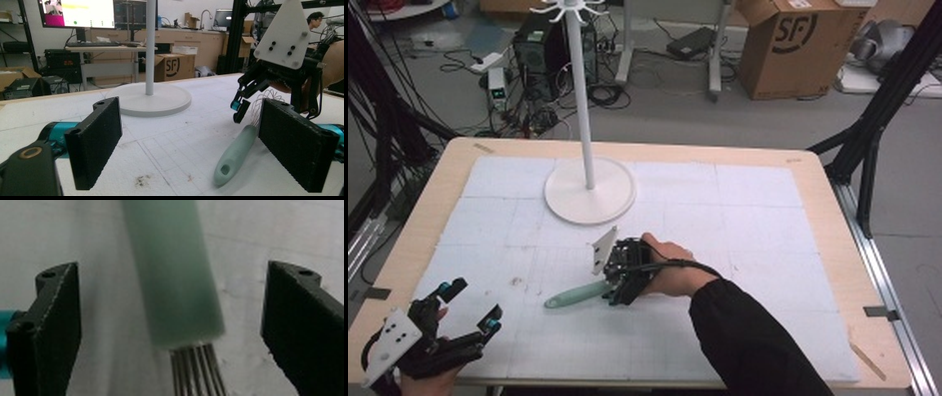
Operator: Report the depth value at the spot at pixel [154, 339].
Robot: About 12.8 centimeters.
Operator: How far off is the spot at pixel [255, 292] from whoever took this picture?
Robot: About 13.8 centimeters.
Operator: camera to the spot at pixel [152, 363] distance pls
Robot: About 12.8 centimeters.
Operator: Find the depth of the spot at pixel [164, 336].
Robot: About 12.8 centimeters.
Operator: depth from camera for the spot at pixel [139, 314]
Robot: About 12.7 centimeters.
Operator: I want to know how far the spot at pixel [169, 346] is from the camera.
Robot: About 12.9 centimeters.
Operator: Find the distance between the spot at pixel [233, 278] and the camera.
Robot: About 13.6 centimeters.
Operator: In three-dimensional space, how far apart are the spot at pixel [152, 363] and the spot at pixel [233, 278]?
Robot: About 4.2 centimeters.
